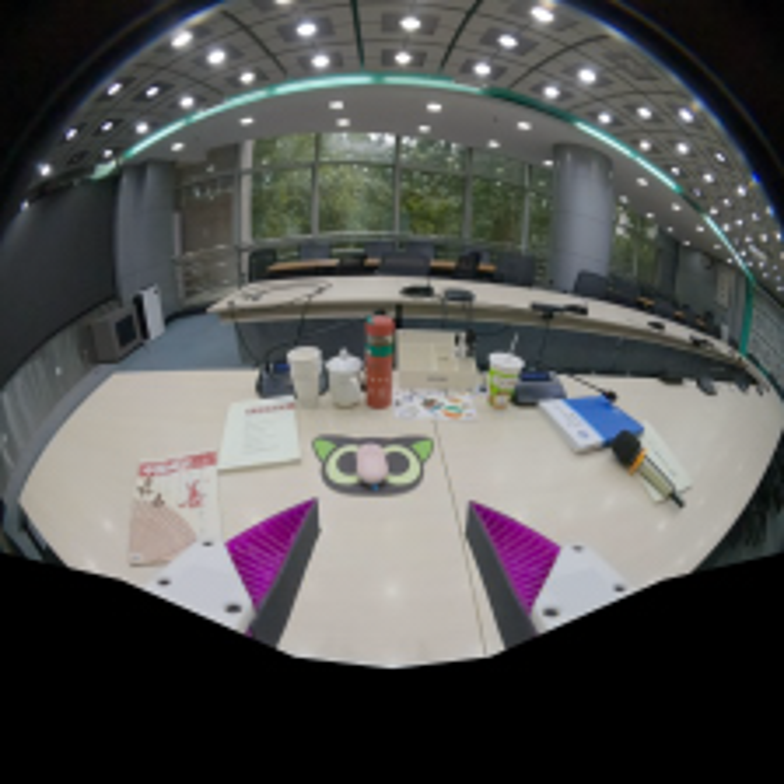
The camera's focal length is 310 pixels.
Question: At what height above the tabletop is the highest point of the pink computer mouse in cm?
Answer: 2.8 centimeters

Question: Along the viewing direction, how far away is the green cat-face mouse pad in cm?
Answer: 61.0 centimeters

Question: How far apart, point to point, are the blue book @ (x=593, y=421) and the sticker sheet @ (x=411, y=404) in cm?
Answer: 49.7 centimeters

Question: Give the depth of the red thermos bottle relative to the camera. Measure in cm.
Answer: 69.4 centimeters

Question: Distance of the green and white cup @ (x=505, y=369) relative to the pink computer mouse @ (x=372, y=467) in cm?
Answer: 39.4 centimeters

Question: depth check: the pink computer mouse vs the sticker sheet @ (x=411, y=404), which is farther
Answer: the sticker sheet

